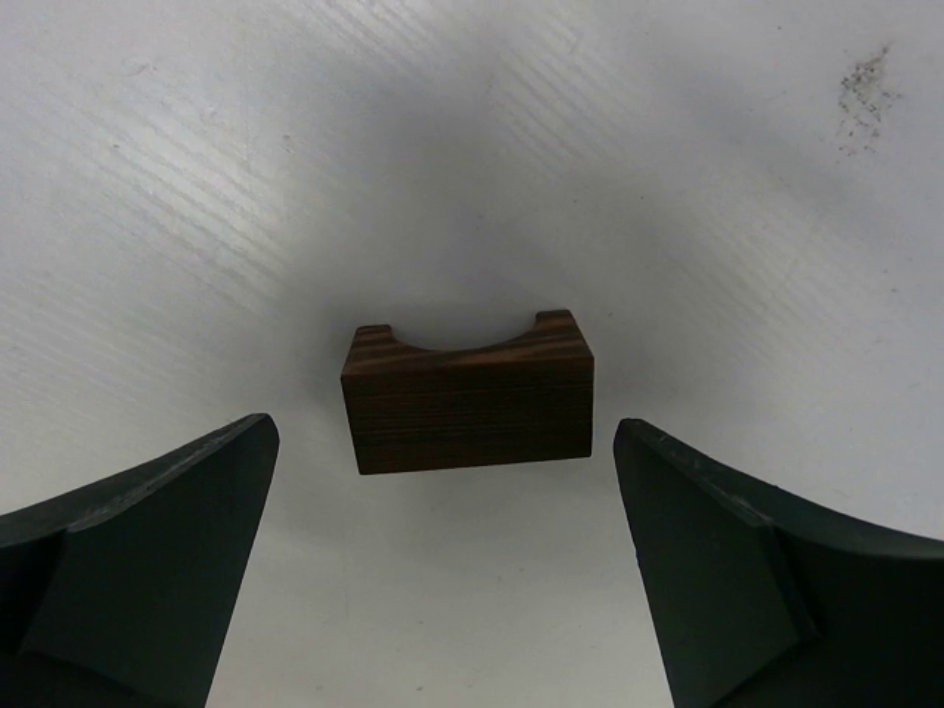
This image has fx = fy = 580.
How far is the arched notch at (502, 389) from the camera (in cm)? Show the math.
Actual span ≈ 5.8 cm
Edges: (345, 402), (592, 382)
Span in pixels = √((592 - 345)² + (402 - 382)²) = 248 px
Distance = focal length × actual span / span in pixels = 580 × 5.8 / 248 = 13.6 cm
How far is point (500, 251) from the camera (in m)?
0.15
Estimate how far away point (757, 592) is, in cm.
7.7
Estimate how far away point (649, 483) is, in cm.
12.2
